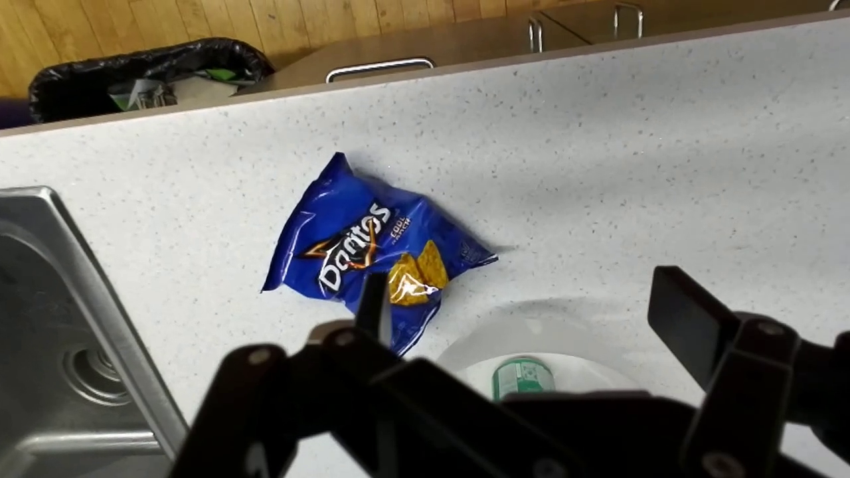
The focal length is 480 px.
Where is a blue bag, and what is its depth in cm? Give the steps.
Position in the image: (364, 228)
Opposite edges: (291, 215), (440, 295)
Apparent size = √((440 - 291)² + (295 - 215)²) = 169 px
True size ≈ 12.8 cm
Distance = focal length × true size / apparent size = 480 × 12.8 / 169 = 36.4 cm
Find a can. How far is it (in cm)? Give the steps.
Position in the image: (523, 374)
Opposite edges: (492, 381), (551, 371)
Apparent size = √((551 - 492)² + (381 - 371)²) = 60 px
True size ≈ 5.4 cm
Distance = focal length × true size / apparent size = 480 × 5.4 / 60 = 43.2 cm
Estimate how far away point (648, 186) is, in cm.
35.9
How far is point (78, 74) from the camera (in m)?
0.755
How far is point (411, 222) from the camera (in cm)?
36.6
